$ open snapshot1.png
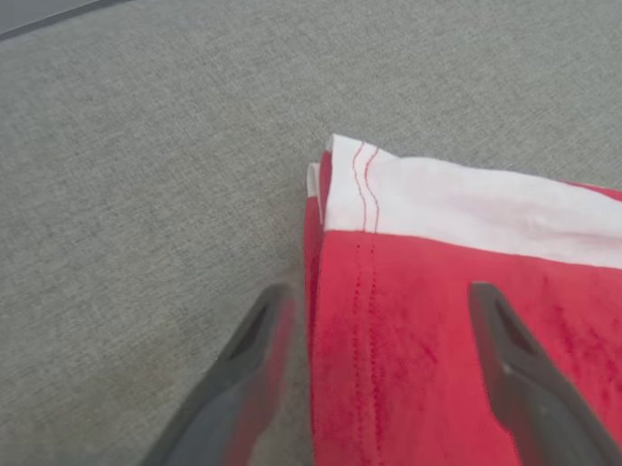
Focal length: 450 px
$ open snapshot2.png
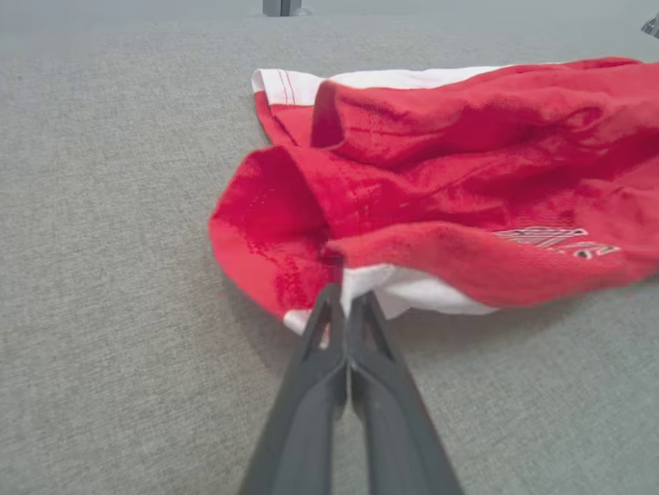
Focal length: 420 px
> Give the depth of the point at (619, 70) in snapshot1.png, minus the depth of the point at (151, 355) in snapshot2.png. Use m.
0.09 metres
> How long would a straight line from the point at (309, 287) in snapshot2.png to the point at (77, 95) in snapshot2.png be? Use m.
~0.18 metres
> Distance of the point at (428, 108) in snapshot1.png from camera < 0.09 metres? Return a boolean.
false
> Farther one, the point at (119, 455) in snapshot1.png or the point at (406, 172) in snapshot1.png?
the point at (406, 172) in snapshot1.png
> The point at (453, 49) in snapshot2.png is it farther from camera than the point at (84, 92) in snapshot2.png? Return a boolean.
true
